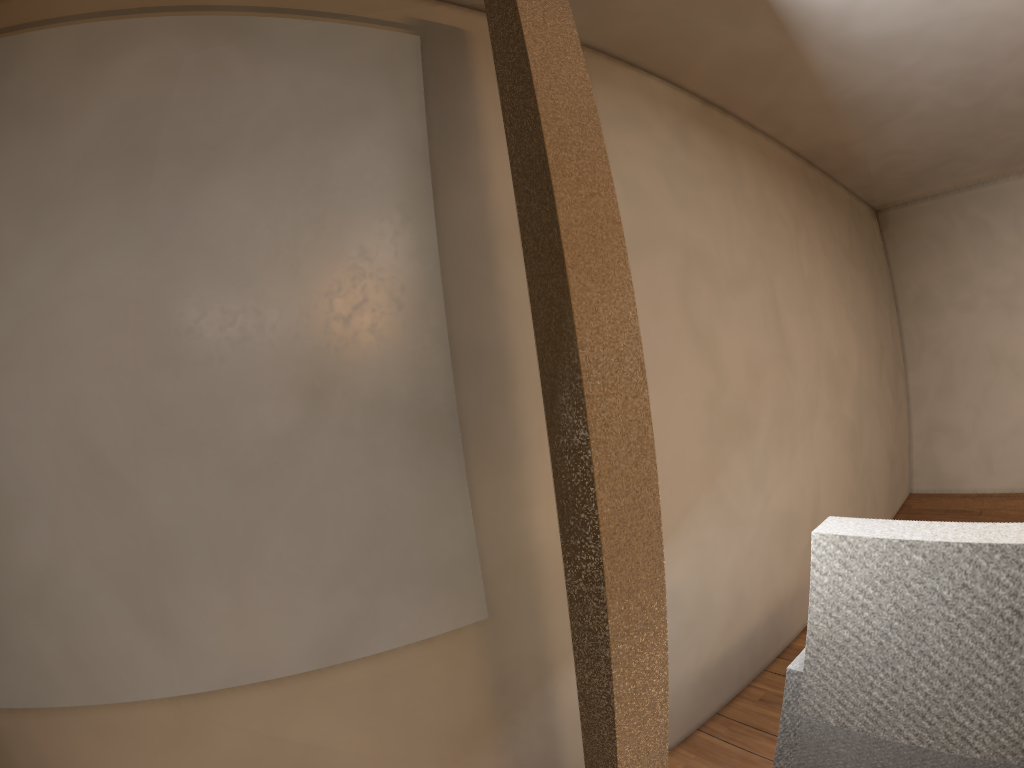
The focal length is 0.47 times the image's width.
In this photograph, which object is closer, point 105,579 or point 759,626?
point 105,579

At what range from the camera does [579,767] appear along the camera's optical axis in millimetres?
1206

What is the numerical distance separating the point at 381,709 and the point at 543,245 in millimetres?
1077

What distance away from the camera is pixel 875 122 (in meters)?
1.92

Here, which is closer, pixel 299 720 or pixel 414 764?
pixel 299 720

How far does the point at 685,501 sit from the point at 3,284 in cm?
191.8

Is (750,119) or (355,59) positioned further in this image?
(750,119)

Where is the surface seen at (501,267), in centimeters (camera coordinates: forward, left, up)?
(120.5, 2.7, 29.6)

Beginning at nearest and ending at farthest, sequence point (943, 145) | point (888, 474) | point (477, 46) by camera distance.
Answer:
point (477, 46) → point (943, 145) → point (888, 474)

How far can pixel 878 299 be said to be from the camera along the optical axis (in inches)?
121.76

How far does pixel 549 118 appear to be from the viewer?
0.81m

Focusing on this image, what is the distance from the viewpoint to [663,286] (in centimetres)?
153.7

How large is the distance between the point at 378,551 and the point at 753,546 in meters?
1.54

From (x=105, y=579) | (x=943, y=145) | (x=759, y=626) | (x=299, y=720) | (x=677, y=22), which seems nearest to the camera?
(x=105, y=579)

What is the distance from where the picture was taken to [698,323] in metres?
1.62

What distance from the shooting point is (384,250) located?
98.2 centimetres

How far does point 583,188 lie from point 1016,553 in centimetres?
112.0

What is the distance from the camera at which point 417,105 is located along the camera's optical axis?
1045mm

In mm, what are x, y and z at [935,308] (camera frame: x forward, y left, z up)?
(3116, -3775, 673)

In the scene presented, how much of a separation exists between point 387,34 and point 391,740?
178.2 cm

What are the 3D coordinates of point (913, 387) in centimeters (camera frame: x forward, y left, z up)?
(338.3, -369.3, -3.2)

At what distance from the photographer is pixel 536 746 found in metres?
1.13

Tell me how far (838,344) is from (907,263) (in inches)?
82.08
